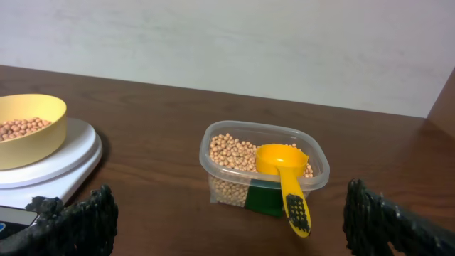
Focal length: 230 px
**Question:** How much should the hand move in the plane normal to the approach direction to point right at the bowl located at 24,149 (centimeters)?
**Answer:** left 21.8 centimeters and down 5.4 centimeters

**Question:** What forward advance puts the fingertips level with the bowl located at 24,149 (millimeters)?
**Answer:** approximately 140 millimeters

